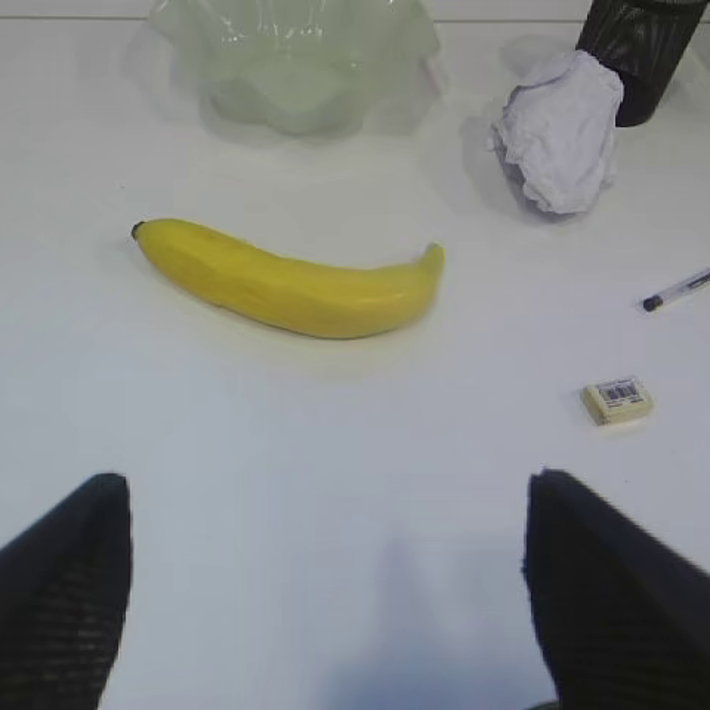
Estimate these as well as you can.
Is the banana on the left or right of the gripper as seen in the photo?
Answer:
left
Say the depth of the banana.
Answer:
412 millimetres
